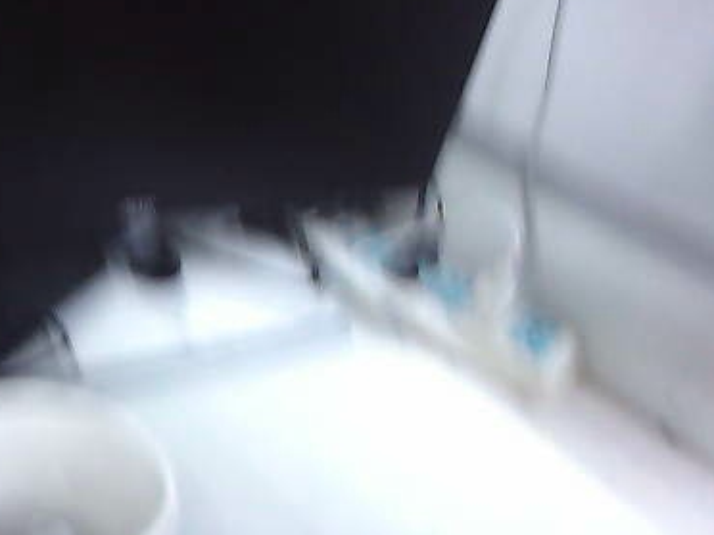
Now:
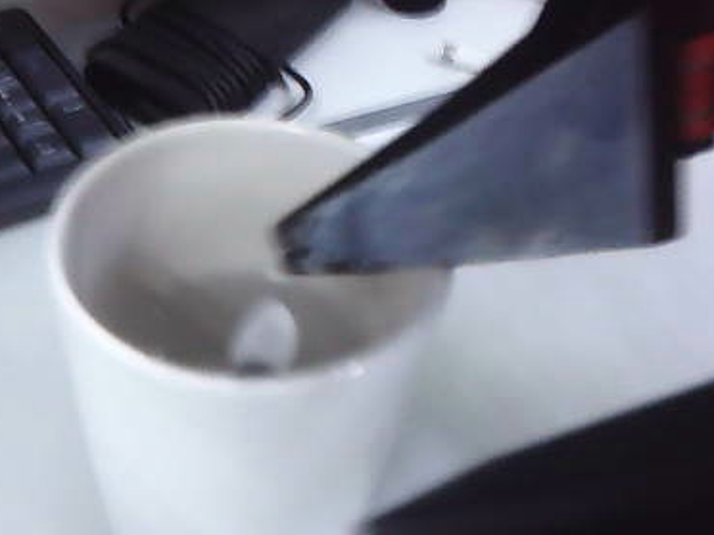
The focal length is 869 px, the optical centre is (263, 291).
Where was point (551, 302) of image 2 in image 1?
[254, 515]
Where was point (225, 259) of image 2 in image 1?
[18, 490]
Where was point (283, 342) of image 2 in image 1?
out of view
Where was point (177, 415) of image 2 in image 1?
out of view
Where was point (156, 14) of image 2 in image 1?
out of view
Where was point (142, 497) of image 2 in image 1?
out of view
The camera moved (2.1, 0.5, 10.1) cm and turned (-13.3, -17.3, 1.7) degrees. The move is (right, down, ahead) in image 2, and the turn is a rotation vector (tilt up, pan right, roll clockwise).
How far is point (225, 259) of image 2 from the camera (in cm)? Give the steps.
Same point in image 1: (18, 490)
Lens distortion: small
Corrected for the turn = (18, 490) rotated by (13.3, 17.3, -1.7) degrees = (293, 283)
Parallax in x = 293 - 225 = 68 px
Pixels from centre = 293 - 263 = 30 px
Depth = (focal length · move right - pixels from centre · move ahead) / parallax = (869 · 2.1 - 30 · 10.1) / 68 = (1824.9 - 303) / 68 = 1521.9 / 68 = 22.4 cm
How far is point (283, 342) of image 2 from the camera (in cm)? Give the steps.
Same point in image 1: out of view, so can't triangulate
Estimated depth ≈ 21.0 cm
